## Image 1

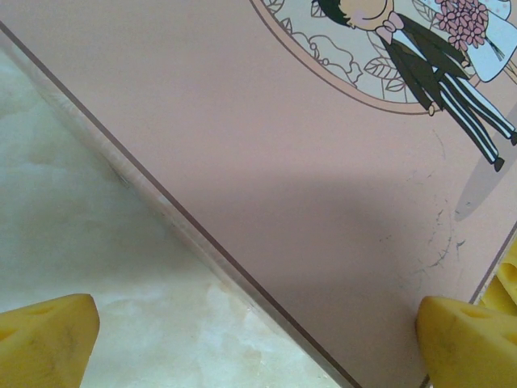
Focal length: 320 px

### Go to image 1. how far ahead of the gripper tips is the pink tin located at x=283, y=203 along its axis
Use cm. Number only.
0.9

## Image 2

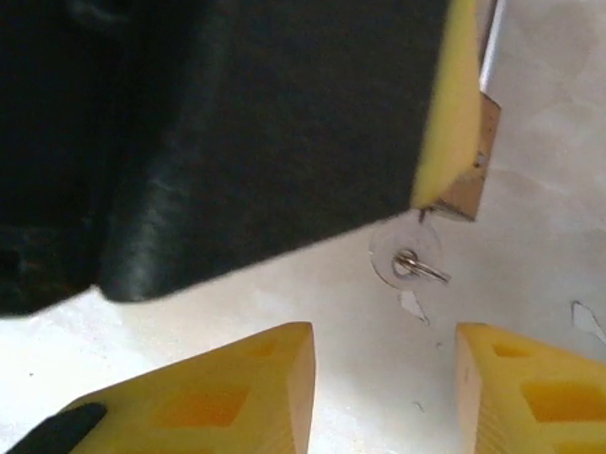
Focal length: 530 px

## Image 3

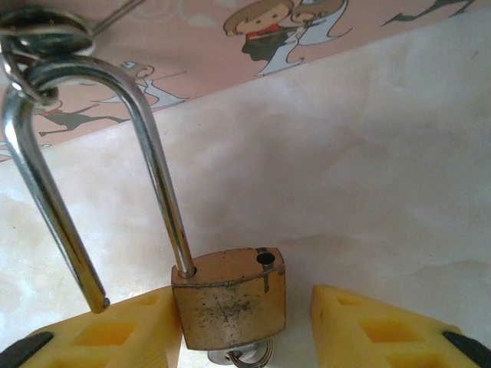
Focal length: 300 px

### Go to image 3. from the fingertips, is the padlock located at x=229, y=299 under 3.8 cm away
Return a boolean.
True

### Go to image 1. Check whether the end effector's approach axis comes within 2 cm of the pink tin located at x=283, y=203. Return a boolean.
False

